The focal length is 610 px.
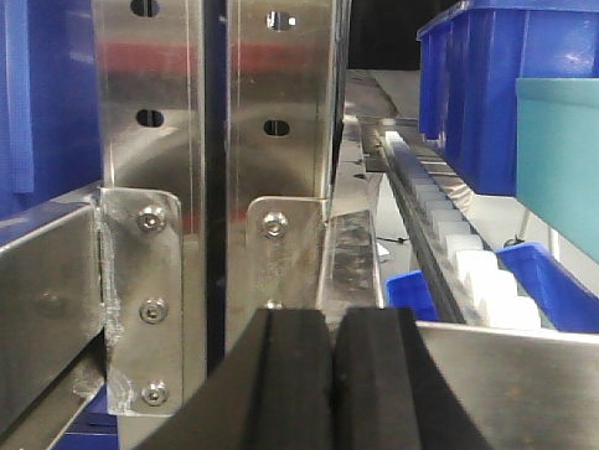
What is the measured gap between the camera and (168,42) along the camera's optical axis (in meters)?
0.261

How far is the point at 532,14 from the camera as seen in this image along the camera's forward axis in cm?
47.8

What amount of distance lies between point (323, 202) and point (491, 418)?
0.479 ft

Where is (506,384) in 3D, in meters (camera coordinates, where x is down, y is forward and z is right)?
(0.052, 0.202, 0.067)

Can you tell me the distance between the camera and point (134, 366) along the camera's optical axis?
0.336m

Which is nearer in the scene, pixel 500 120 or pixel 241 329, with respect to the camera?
pixel 241 329

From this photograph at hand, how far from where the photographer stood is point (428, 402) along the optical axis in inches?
3.46

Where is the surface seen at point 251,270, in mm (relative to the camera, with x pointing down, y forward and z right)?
(24, 326, -26)

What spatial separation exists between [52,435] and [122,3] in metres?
0.211

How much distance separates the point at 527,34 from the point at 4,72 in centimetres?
38.6

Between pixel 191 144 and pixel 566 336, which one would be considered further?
pixel 191 144

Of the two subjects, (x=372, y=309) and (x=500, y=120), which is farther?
(x=500, y=120)

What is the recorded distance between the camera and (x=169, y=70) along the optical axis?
266mm

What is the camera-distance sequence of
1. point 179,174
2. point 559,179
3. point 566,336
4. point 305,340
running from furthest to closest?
point 559,179 > point 179,174 > point 566,336 > point 305,340

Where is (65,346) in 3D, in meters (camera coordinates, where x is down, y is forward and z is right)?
(0.059, 0.312, -0.115)

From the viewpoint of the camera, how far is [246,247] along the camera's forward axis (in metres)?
0.315

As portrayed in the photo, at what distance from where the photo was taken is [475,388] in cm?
20.2

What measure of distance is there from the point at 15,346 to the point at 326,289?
139 mm

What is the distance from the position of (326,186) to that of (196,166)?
0.253 feet

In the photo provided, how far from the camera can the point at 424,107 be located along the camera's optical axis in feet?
2.855

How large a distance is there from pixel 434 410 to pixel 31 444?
26.1 centimetres

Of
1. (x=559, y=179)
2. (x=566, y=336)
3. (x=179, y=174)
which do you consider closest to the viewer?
(x=566, y=336)

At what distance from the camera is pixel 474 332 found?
0.643 feet
